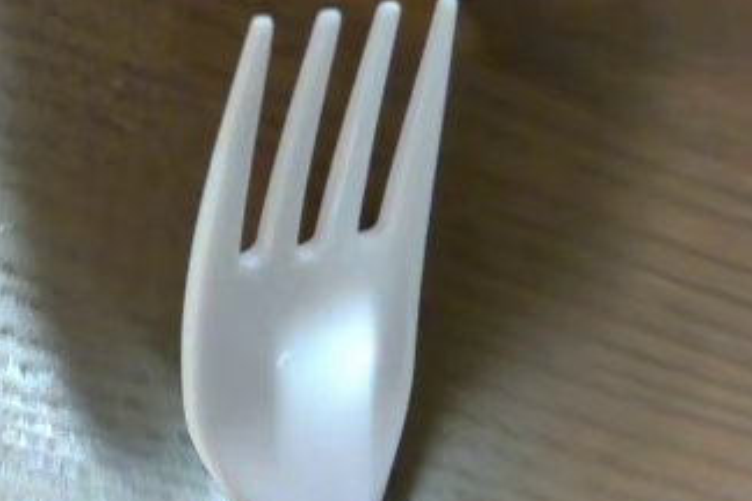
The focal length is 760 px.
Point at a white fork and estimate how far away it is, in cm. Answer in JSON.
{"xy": [302, 309], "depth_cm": 8.2}
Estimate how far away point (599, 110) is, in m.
0.075
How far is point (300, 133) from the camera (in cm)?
7.5
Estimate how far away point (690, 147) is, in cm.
7.7
